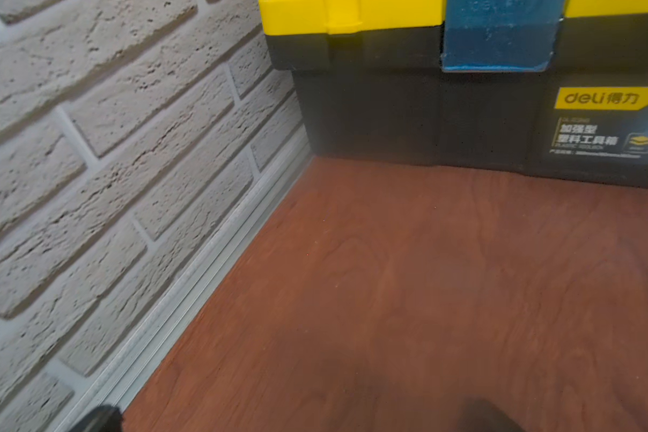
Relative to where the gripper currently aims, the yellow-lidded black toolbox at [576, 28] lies 169 millimetres right and 81 millimetres up.
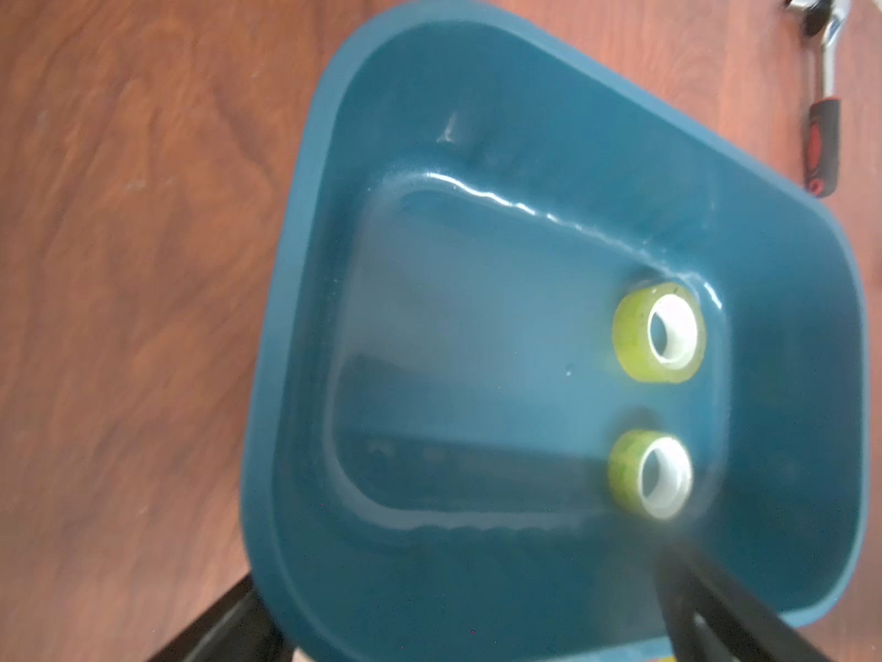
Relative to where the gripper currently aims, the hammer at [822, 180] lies 251 millimetres right and 63 millimetres up.
